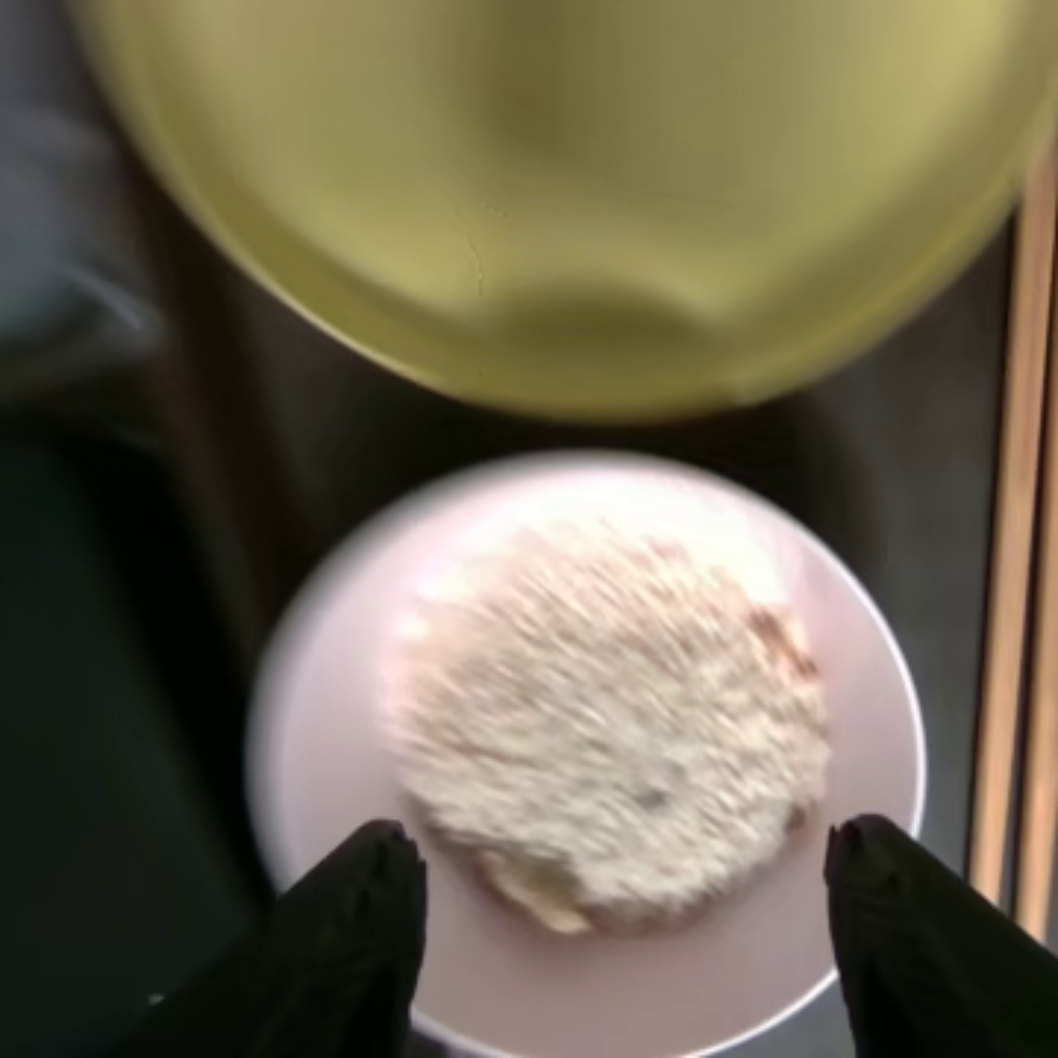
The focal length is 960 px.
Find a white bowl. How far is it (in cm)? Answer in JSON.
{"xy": [536, 994], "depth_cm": 19.4}
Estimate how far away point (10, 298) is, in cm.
18.8
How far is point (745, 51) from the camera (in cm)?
19.2
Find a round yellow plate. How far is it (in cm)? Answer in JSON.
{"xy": [609, 204], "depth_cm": 19.9}
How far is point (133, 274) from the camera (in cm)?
19.6
